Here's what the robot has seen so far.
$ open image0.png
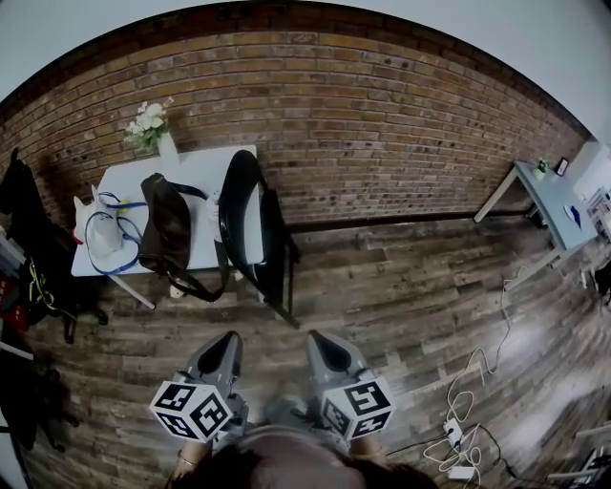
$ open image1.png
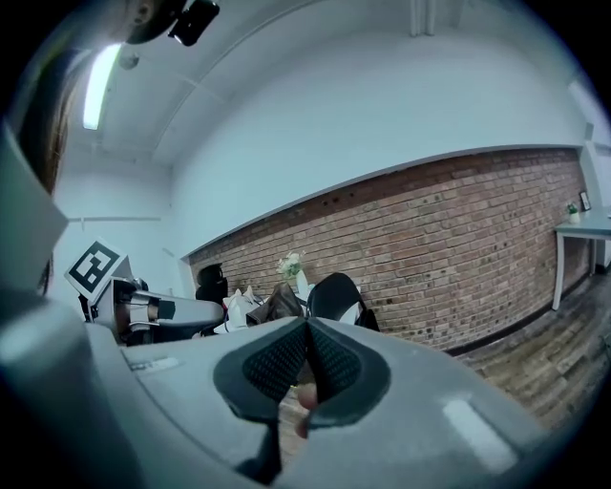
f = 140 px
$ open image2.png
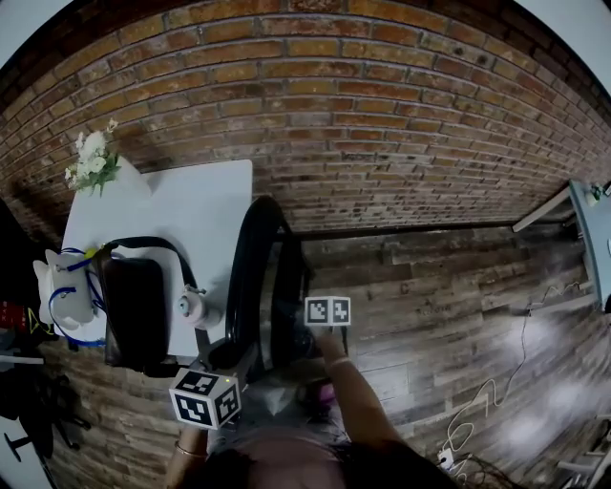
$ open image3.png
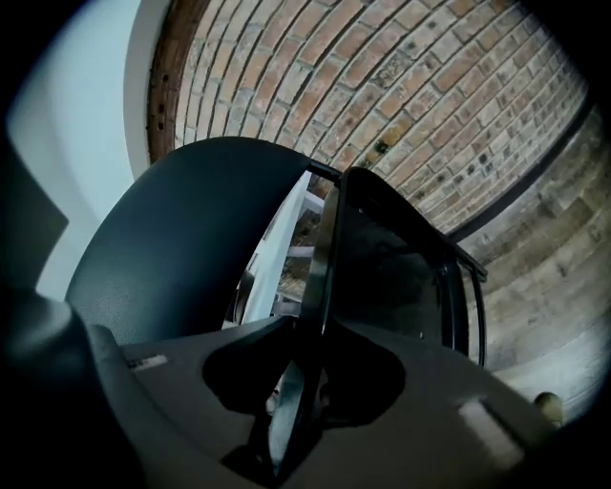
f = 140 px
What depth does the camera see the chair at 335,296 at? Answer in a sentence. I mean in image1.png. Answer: The camera is 59.2 centimetres from the chair at 335,296.
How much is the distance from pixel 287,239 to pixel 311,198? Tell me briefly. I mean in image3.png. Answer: Approximately 18.4 centimetres.
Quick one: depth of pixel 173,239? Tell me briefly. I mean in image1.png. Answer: Maybe 181.9 centimetres.
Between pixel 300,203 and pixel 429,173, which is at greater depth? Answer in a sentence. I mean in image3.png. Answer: Pixel 429,173 is the more distant one.
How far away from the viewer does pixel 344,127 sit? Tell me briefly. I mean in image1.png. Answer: Around 77.4 centimetres.
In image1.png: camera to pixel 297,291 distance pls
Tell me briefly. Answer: Close to 114.0 centimetres.
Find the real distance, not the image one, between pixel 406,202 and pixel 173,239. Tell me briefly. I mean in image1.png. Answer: Roughly 293.5 centimetres.
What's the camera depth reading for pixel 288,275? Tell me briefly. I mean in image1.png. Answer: 97.4 centimetres, roughly.
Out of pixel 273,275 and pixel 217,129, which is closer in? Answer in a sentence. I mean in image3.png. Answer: I'd say pixel 273,275.
